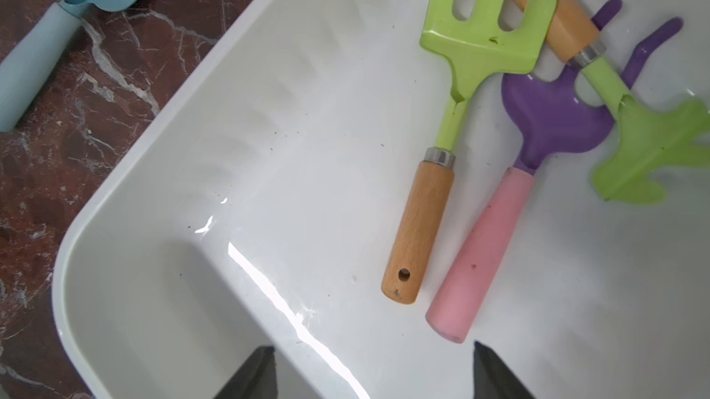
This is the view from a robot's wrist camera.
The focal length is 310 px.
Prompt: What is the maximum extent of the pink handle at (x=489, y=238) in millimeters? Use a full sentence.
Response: A ruler laid along the pink handle at (x=489, y=238) would read about 101 mm.

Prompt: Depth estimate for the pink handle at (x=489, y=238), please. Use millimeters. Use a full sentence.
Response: The pink handle at (x=489, y=238) has a depth from the camera of 181 mm.

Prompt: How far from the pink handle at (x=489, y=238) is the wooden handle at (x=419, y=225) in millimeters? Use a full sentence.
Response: distance from the wooden handle at (x=419, y=225) to the pink handle at (x=489, y=238) is roughly 41 mm

